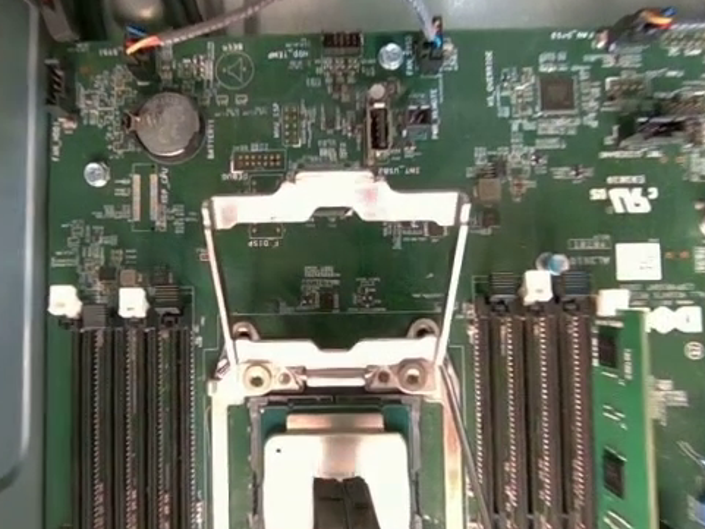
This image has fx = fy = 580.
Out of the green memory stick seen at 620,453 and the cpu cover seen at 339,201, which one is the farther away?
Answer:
green memory stick
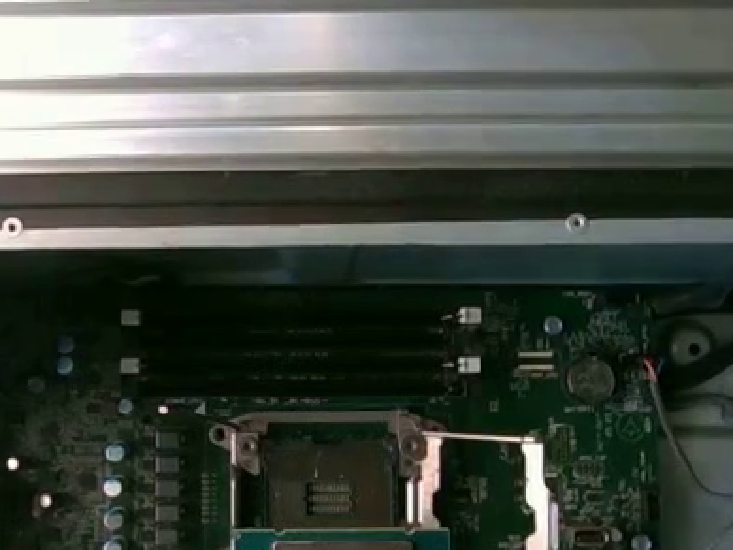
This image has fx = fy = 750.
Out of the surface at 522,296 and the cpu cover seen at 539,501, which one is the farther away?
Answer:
surface at 522,296
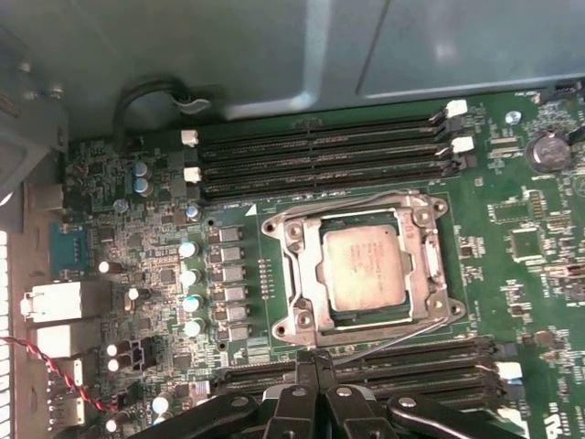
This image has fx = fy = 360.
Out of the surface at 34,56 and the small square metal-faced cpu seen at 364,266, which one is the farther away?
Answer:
small square metal-faced cpu seen at 364,266
